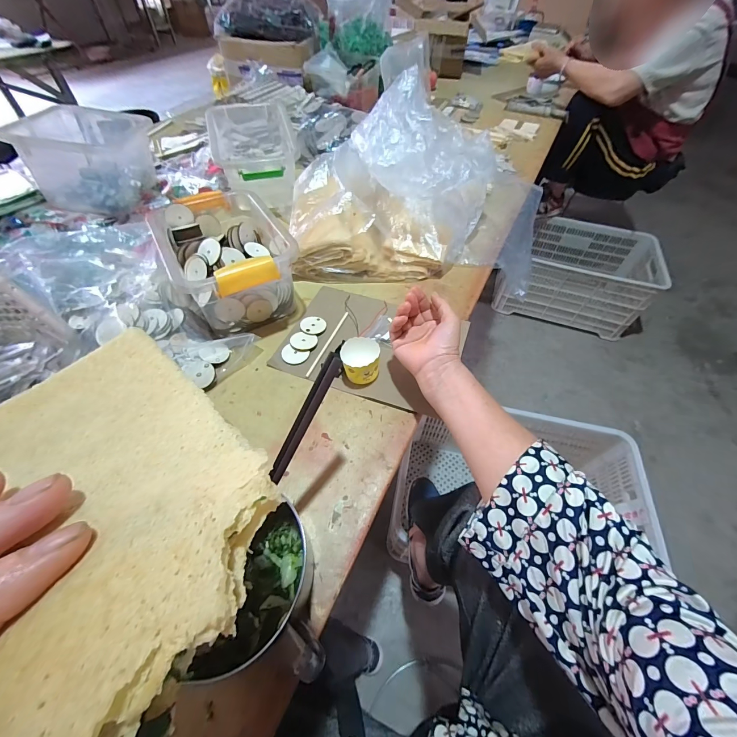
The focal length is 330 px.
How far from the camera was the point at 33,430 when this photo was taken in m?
0.141

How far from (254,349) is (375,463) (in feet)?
0.871

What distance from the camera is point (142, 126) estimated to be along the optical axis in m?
0.683

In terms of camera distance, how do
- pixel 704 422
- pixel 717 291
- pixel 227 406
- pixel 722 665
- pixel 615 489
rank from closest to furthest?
pixel 722 665 < pixel 227 406 < pixel 615 489 < pixel 704 422 < pixel 717 291

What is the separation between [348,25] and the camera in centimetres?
101.7

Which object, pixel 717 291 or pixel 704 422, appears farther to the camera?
pixel 717 291

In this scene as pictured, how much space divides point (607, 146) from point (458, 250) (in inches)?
39.46

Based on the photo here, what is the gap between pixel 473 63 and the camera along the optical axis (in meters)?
1.546

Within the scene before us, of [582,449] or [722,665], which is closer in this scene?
[722,665]

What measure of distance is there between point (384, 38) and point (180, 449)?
1.433m

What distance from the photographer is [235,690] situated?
0.288 metres

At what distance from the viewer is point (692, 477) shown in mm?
1104

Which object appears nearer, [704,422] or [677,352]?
[704,422]

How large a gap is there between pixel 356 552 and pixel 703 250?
7.819 ft

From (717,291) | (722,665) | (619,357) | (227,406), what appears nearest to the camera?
(722,665)

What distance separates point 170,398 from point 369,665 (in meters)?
0.918

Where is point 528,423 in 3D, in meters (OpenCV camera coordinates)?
(0.499, 0.172, 1.012)

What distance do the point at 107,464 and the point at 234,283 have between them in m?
0.361

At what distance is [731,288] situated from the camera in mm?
1604

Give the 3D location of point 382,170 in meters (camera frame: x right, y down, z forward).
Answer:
(0.026, -0.358, 0.588)

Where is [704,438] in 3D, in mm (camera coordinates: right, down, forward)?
(1237, 256, 1195)

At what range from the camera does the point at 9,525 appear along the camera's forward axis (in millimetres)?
100

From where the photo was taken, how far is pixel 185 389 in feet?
0.502
